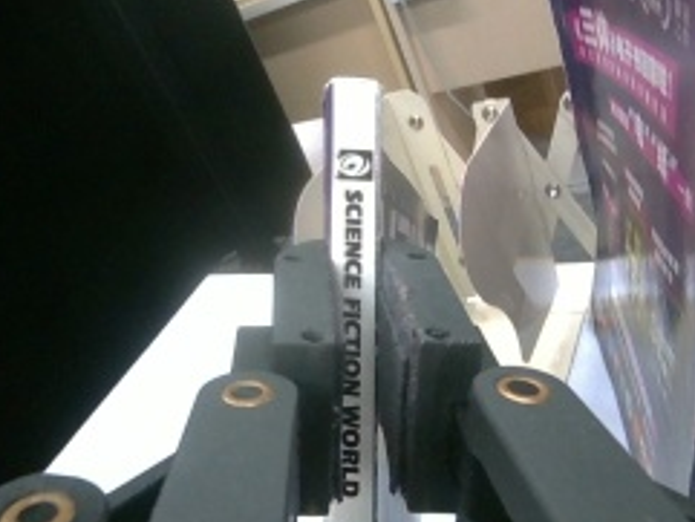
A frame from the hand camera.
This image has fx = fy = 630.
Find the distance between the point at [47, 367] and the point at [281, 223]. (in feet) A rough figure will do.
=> 2 feet.
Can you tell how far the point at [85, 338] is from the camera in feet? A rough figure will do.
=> 5 feet.
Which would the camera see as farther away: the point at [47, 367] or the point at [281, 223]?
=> The point at [281, 223].
